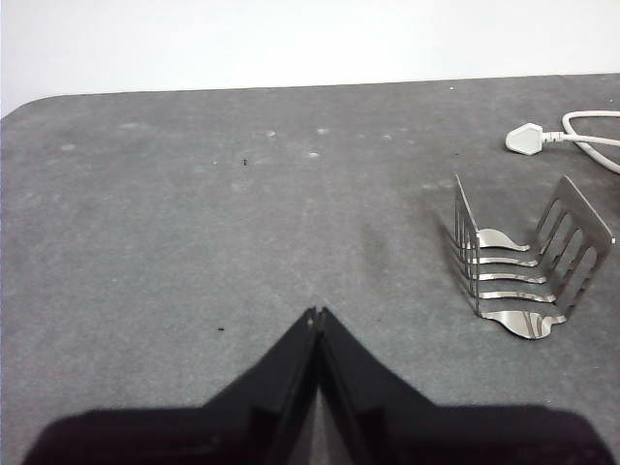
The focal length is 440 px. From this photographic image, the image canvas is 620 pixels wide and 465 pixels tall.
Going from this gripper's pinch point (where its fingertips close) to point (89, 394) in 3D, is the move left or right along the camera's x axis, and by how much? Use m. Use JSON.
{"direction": "left", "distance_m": 0.123}

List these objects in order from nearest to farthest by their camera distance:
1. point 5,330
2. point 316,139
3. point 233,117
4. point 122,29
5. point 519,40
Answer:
point 5,330 < point 316,139 < point 233,117 < point 122,29 < point 519,40

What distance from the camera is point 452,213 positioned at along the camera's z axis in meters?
0.382

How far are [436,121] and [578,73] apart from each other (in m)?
0.352

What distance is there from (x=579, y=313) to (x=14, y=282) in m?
0.385

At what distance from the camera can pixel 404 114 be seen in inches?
23.07

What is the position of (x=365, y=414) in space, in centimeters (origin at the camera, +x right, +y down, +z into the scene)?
(0.7, 2.8, 6.7)

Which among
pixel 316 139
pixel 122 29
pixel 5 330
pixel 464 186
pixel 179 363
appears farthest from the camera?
pixel 122 29

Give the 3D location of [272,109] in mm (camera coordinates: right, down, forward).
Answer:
(-62, -171, 612)

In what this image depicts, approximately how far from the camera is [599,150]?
1.573 ft

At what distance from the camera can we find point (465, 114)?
1.914ft

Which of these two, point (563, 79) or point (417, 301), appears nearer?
point (417, 301)

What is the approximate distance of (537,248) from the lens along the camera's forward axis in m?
0.341

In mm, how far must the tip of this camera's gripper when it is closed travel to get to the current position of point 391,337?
154

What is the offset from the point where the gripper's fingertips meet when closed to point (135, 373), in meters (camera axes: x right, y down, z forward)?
(-0.103, 0.049, 0.124)

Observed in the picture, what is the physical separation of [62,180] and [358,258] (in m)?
0.315

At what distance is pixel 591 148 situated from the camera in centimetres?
47.7

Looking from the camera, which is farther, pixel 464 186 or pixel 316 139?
pixel 316 139

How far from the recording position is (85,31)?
627 mm

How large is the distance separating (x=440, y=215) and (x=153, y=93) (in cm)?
50.5

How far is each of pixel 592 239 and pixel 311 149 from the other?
12.08 inches

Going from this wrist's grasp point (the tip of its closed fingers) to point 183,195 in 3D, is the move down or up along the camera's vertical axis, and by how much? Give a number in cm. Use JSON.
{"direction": "up", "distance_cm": 6.5}

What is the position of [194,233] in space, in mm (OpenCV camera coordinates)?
(-101, 1, 362)

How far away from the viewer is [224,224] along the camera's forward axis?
0.373 meters

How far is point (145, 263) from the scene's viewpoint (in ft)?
1.081

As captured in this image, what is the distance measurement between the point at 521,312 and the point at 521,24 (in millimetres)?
579

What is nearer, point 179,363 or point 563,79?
point 179,363
